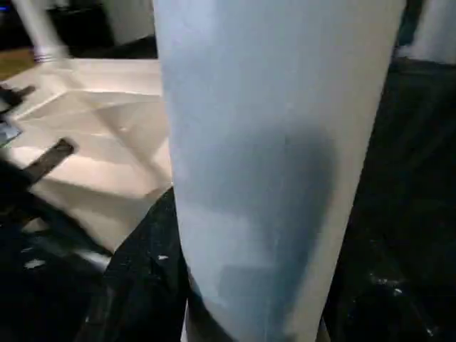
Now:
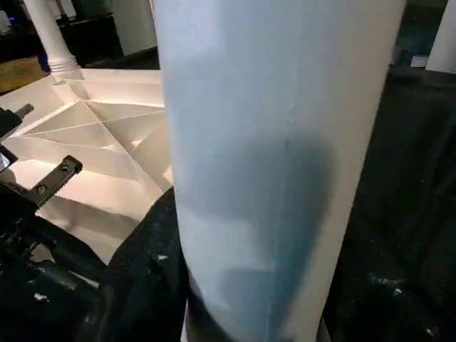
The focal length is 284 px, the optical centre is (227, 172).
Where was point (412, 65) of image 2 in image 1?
[397, 55]
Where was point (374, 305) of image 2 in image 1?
on the gripper
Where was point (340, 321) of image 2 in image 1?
on the gripper
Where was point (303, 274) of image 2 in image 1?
on the gripper
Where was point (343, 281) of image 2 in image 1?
on the gripper
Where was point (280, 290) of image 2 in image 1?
on the gripper
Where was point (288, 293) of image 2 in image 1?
on the gripper
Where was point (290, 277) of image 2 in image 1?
on the gripper
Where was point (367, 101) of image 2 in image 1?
on the gripper
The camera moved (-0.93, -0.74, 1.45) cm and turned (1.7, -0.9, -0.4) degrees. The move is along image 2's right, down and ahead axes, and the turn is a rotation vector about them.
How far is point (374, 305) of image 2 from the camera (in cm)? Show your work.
Same point in image 1: it moves with the camera, so can't triangulate
Depth ≈ 6.2 cm
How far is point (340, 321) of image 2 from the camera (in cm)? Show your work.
Same point in image 1: it moves with the camera, so can't triangulate
Depth ≈ 7.2 cm
